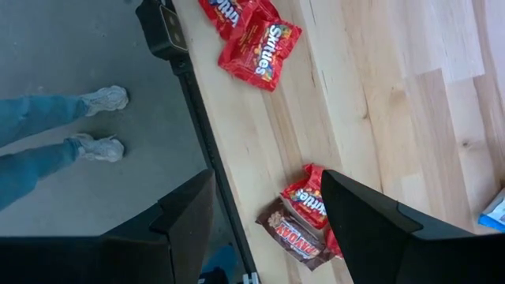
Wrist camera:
As viewed by the camera, the gripper fingers sit, relative to the brown candy located at (298, 241), on the left.
The vertical direction in the image that takes the gripper away from the red pack located at (255, 54) is down.
In image terms, the vertical direction the brown candy located at (298, 241) must move to reach the red pack located at (255, 54) is up.
